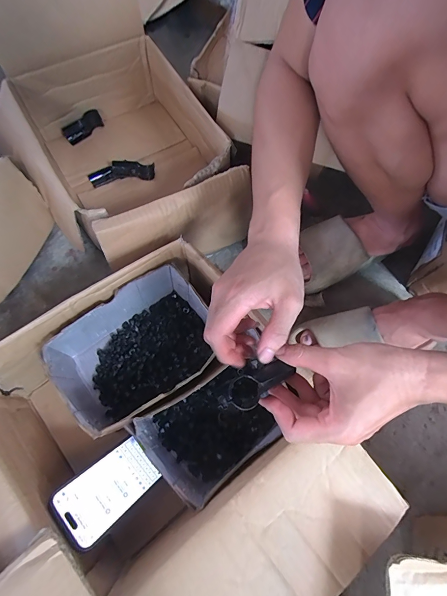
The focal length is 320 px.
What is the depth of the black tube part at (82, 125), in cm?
67.1
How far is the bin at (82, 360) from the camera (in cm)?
46.1
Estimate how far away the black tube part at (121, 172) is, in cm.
63.0
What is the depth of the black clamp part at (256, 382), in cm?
29.1
